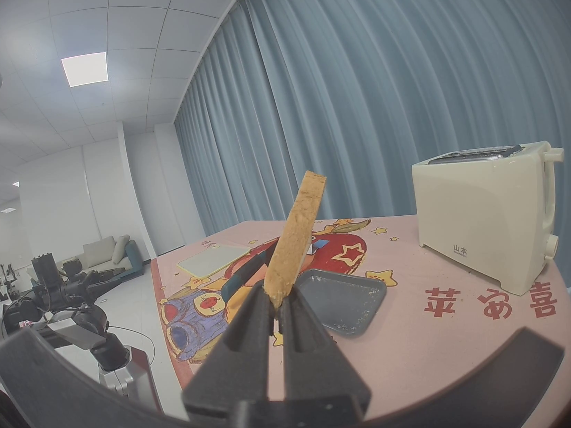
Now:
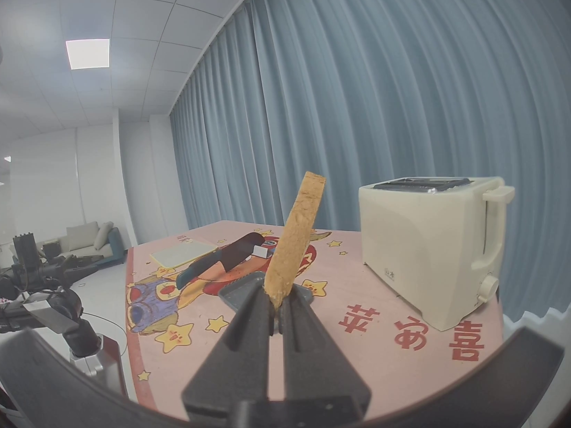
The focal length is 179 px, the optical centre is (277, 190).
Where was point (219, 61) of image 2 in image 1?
[220, 62]
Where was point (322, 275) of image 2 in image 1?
[383, 263]
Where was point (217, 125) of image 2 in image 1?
[225, 127]
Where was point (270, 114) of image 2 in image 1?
[280, 108]
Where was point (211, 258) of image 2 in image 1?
[256, 261]
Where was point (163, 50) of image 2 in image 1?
[161, 58]
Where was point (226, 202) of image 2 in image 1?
[242, 203]
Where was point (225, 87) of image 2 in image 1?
[229, 87]
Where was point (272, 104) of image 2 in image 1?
[282, 97]
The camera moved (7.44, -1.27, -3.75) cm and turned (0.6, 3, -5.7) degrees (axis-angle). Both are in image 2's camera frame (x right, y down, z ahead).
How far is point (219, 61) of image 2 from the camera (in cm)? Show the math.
Same point in image 1: (220, 62)
Lens distortion: too large to triangulate
Depth by eye ≈ 177.4 cm
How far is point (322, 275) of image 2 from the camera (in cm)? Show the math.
Same point in image 1: (383, 263)
Lens distortion: too large to triangulate
Depth by eye ≈ 33.1 cm
